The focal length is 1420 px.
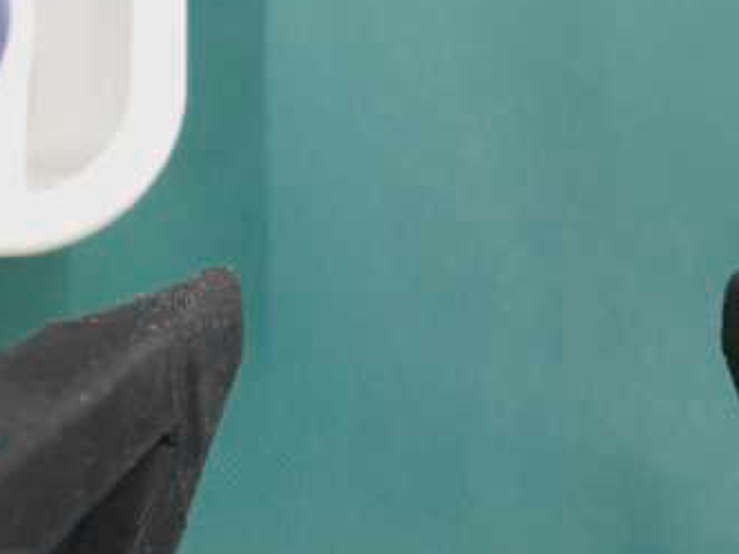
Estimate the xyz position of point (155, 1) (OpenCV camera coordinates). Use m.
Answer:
(-0.042, -0.053, 0.277)

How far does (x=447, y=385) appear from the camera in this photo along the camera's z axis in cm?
29.7

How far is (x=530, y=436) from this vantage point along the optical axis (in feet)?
0.962

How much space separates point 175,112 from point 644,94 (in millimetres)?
105

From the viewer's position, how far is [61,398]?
0.383 feet

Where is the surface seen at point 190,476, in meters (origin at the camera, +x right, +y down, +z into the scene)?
(-0.019, 0.021, 0.151)

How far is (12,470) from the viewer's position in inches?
4.08

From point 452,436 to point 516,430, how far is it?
0.013m

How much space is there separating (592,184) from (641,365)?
41 millimetres

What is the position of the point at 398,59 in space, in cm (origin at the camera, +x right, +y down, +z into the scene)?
(0.6, -4.9, 31.6)

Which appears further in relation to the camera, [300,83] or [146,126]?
[300,83]

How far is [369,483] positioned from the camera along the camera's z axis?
0.292 metres

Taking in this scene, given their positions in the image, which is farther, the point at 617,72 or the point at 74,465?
the point at 617,72

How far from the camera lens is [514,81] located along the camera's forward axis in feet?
1.028

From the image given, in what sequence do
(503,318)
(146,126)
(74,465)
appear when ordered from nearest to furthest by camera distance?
1. (74,465)
2. (146,126)
3. (503,318)

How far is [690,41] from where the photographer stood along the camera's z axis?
0.314 meters

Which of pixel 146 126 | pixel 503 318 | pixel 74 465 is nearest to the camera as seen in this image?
pixel 74 465

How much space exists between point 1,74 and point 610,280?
5.57 inches

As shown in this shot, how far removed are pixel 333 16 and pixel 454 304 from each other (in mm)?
72

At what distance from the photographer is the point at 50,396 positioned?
117 millimetres

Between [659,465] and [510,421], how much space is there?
3.2cm

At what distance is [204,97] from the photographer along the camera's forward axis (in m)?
0.316

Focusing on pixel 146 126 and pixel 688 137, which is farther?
pixel 688 137
